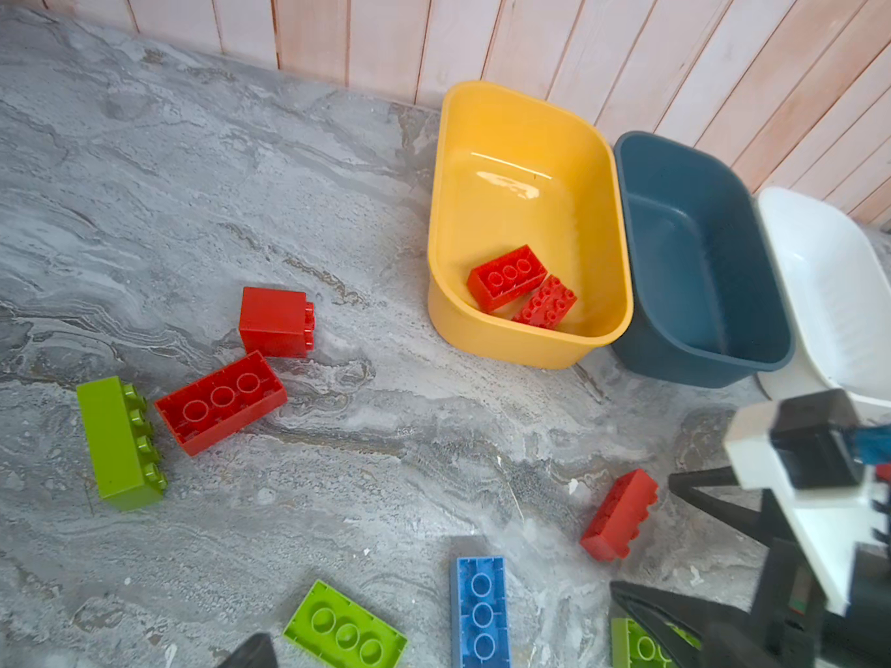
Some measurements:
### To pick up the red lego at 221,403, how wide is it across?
38 mm.

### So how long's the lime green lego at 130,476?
69 mm.

